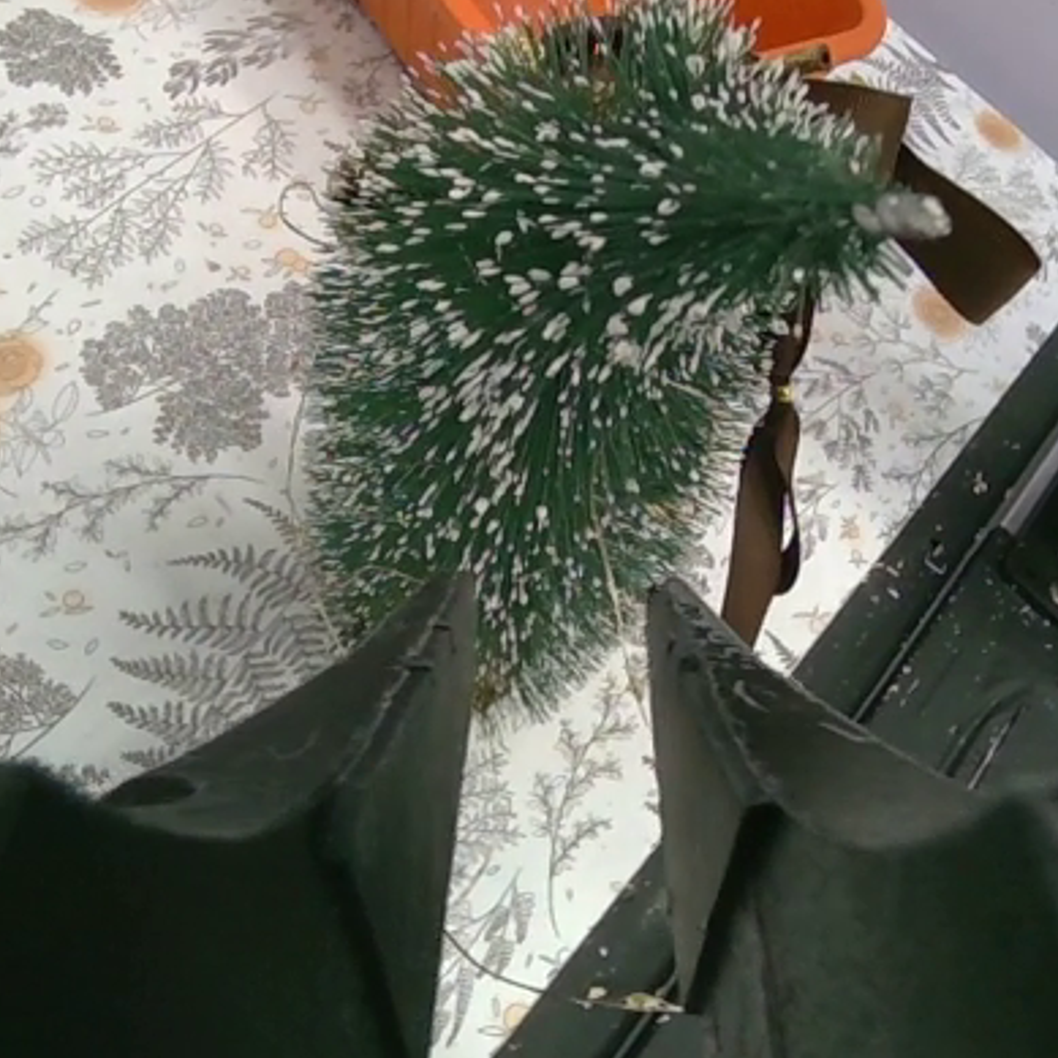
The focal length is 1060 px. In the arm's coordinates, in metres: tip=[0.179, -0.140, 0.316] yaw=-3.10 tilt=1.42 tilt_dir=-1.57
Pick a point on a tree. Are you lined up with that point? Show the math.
Tree: pixel (580, 221)
Spot straight below the gripper: (555, 598)
Offset right in the picture ≈ -0.013 m (measured in the arm's xy plane; from this camera angle, the point appears right of the landing spot)
Offset up in the picture ≈ 0.024 m
Picture right, in the arm's axes = (cos(yaw), sin(yaw)) = (cos(-3.10), sin(-3.10)) = (-0.999, -0.042)
Picture up, in the arm's axes = (-sin(yaw), cos(yaw)) = (0.042, -0.999)
Move = offset right × picture right + offset up × picture up = -0.013 × (-0.999, -0.042) + 0.024 × (0.042, -0.999) = (0.014, -0.023) m
Target = tip + move = (0.179, -0.140) + (0.014, -0.023) = (0.193, -0.163) m
Length of the move = √(0.014² + (-0.023)²) = 0.027 m
Lined up (within 0.02 m)? 0.027 ≥ 0.02, so no
